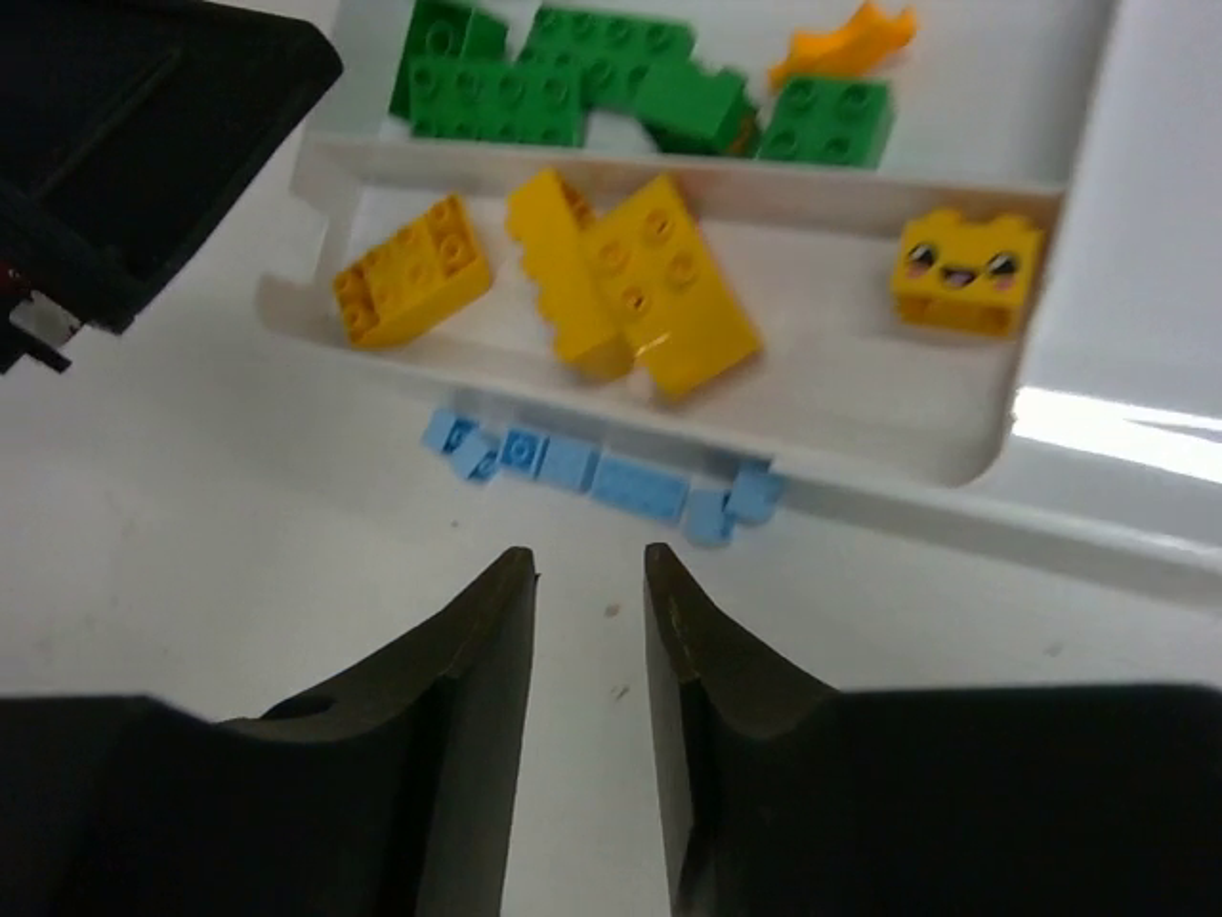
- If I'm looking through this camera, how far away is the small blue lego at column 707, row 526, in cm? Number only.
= 23.0
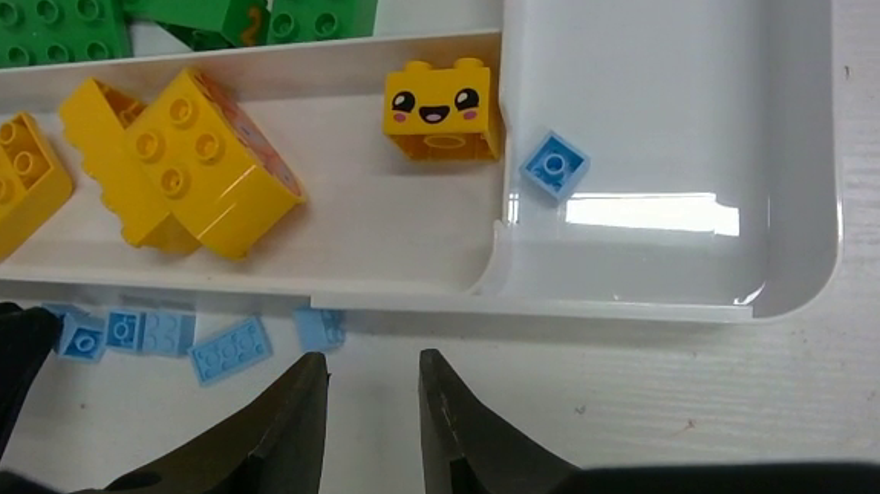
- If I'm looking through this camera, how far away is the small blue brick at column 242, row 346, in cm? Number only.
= 22.6
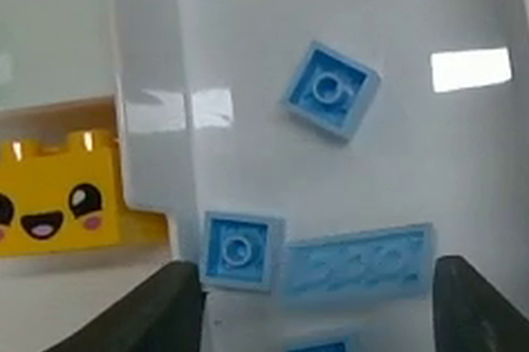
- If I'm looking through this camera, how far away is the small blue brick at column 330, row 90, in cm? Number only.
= 19.6
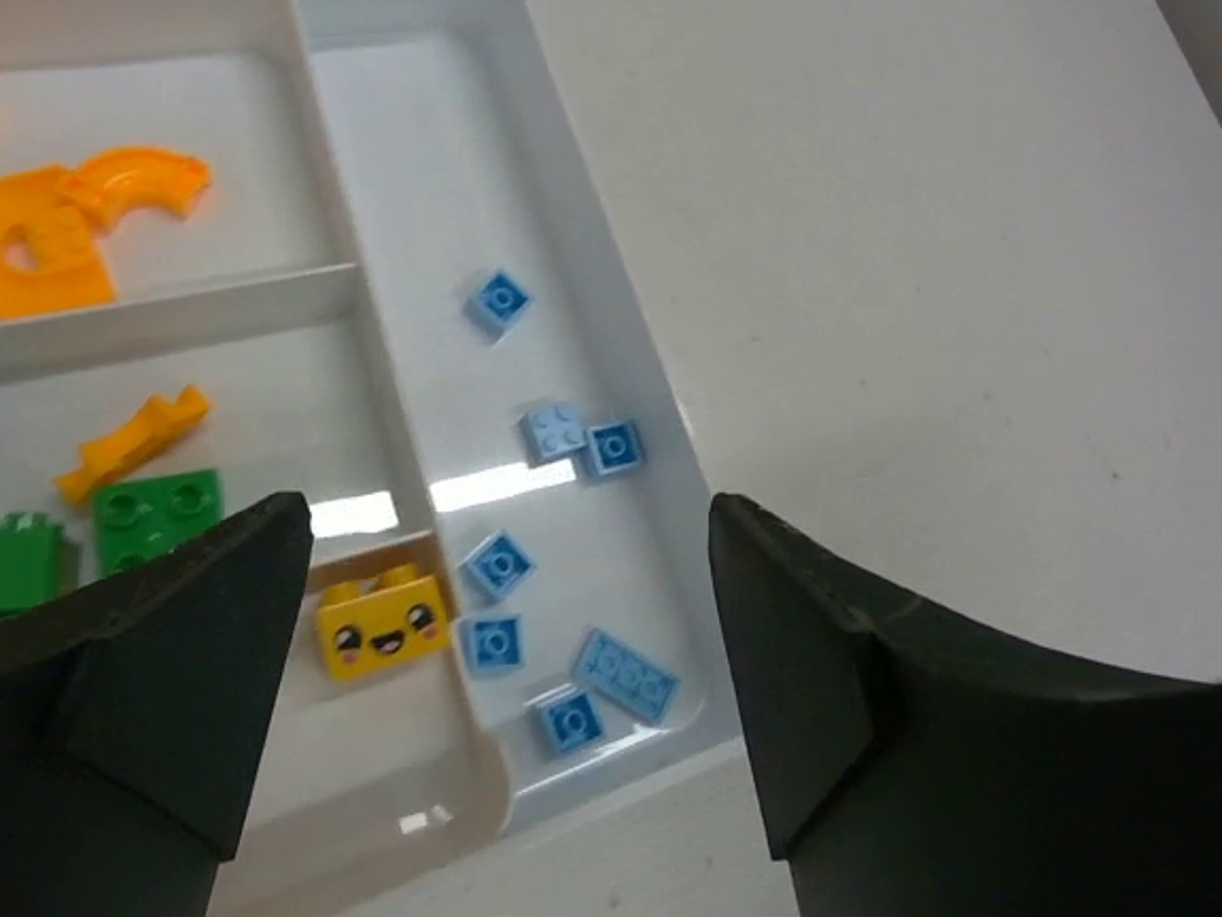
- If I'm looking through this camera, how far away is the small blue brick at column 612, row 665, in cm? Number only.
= 25.7
